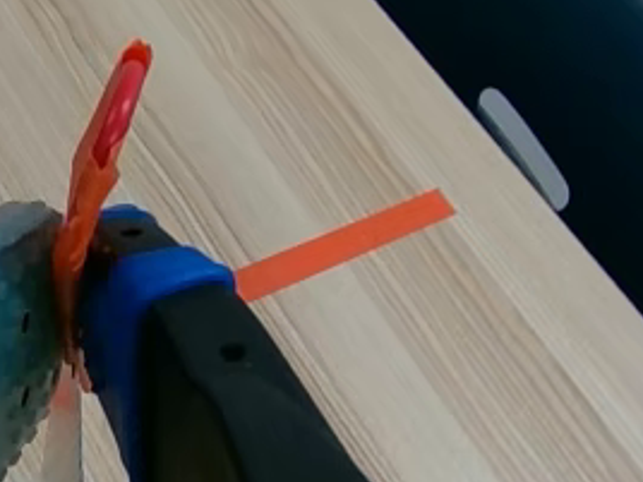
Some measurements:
1. Give the depth of the spot at (521, 324) relative to the camera. Use cm. No need to be exact.
approx. 55 centimetres
2. Next: the spot at (267, 224) or the spot at (409, 13), which is closer to the camera?
the spot at (267, 224)
3. Okay, the spot at (3, 185) versus the spot at (473, 161): which one's closer to the camera?
the spot at (3, 185)
4. What is the distance between the camera and the spot at (617, 401), in cm? No need to be exact.
approx. 55 centimetres
5. How far into the scene is the spot at (250, 1), counting from the camera, in cm? No need to be exact.
approx. 63 centimetres
6. Estimate the true distance between the spot at (617, 401) and the spot at (521, 324). Use cm. No need to be exact.
approx. 6 centimetres
